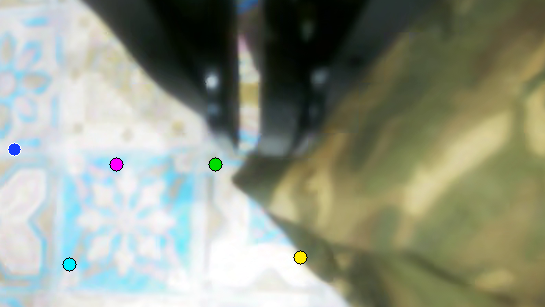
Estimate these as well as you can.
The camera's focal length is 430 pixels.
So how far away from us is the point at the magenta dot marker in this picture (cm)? 26
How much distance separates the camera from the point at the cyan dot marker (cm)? 26
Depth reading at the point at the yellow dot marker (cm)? 24
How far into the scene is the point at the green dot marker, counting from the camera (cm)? 25
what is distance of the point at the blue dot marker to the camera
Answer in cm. 27
